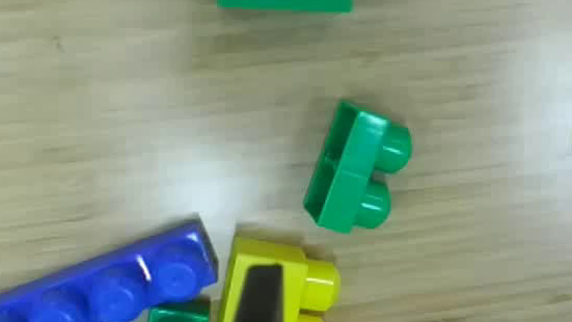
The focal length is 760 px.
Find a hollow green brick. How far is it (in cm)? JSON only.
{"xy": [360, 162], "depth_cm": 38.6}
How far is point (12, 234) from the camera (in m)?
0.401
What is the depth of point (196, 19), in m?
0.386
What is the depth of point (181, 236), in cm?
39.7
